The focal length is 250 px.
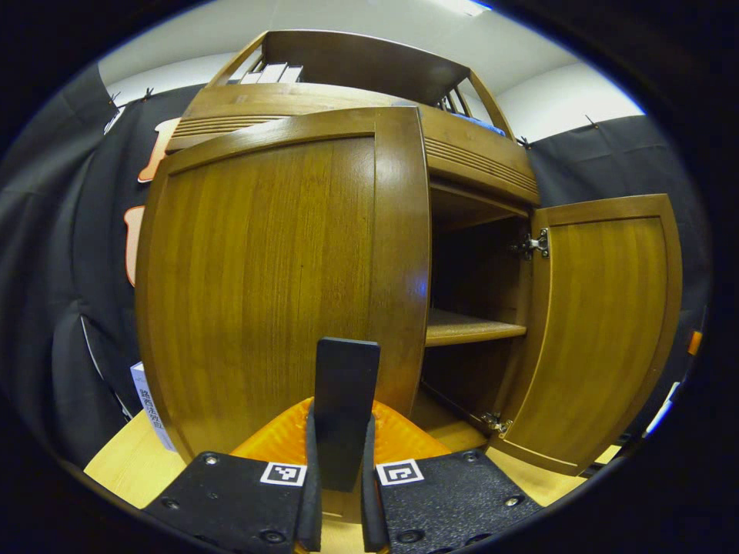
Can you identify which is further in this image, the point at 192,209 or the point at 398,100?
the point at 398,100

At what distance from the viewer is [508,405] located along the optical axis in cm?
35.6

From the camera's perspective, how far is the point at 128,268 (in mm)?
474

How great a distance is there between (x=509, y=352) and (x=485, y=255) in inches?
8.72

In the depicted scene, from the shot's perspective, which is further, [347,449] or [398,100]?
[398,100]

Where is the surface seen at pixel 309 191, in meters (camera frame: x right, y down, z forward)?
(-0.038, -0.064, 0.150)

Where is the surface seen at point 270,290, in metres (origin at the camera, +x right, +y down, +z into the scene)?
(-0.064, 0.010, 0.150)

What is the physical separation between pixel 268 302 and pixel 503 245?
0.43m

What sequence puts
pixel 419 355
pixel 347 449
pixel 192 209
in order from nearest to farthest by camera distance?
pixel 347 449, pixel 419 355, pixel 192 209

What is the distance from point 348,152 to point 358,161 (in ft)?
0.04

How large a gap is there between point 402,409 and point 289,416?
7.2 cm

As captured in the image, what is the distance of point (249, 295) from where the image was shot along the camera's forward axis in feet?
0.50

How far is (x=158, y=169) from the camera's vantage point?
169 mm

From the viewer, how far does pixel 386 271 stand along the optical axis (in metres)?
0.14

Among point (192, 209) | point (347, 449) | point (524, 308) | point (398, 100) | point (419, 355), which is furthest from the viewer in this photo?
point (524, 308)

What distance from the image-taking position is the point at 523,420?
307mm

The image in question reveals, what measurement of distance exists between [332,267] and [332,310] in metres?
0.03

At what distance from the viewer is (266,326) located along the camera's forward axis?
149mm

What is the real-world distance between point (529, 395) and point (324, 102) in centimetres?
59.6

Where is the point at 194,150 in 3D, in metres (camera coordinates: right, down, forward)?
(-0.162, -0.141, 0.161)

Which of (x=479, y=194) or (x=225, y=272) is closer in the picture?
(x=225, y=272)

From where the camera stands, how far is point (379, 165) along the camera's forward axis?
146 millimetres

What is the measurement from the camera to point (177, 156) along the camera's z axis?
164 millimetres
